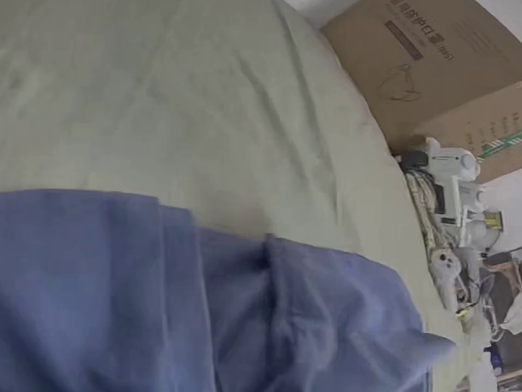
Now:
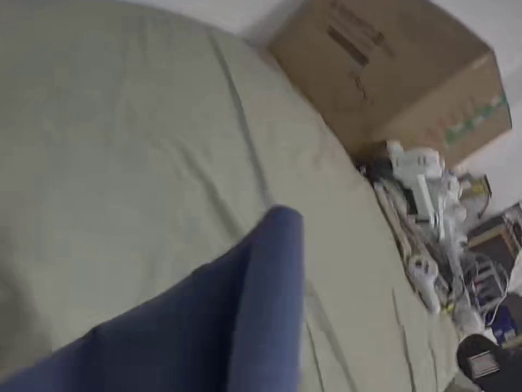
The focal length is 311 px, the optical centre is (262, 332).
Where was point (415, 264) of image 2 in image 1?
[439, 257]
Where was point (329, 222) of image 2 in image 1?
[368, 182]
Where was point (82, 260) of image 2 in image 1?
[115, 93]
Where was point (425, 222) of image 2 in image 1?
[451, 221]
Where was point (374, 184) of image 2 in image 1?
[407, 174]
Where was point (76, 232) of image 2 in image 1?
[116, 70]
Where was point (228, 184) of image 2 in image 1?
[280, 103]
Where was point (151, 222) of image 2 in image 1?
[199, 94]
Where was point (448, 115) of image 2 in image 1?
[489, 128]
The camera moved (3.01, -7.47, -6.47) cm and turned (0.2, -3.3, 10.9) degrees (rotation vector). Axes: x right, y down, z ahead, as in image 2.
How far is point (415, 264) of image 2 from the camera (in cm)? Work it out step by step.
Same point in image 1: (439, 257)
Lens distortion: too large to triangulate
Estimated depth ≈ 60.5 cm
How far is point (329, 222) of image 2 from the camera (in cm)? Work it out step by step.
Same point in image 1: (368, 182)
Lens distortion: too large to triangulate
Estimated depth ≈ 47.1 cm
